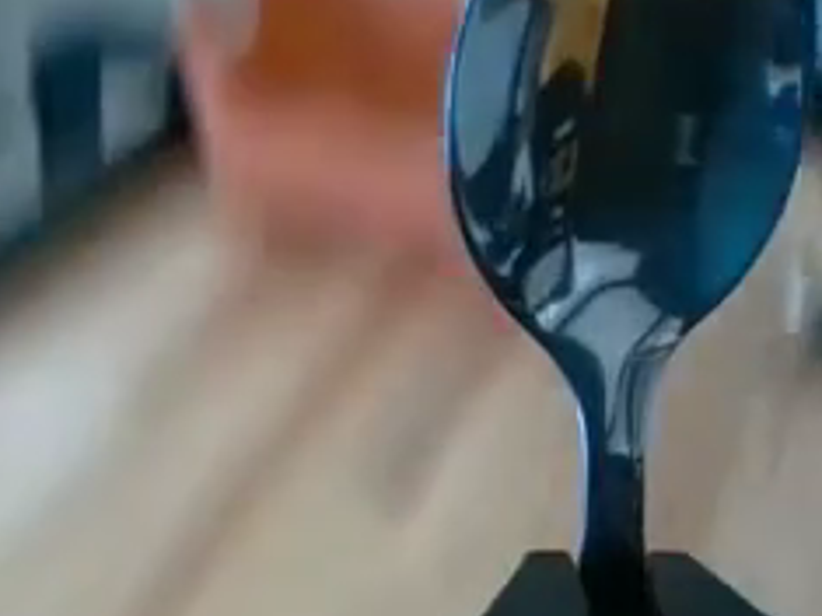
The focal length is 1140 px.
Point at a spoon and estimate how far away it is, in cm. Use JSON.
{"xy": [638, 15], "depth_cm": 9.9}
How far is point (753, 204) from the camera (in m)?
0.104
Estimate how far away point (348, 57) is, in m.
0.555
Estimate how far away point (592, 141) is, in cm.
10.0
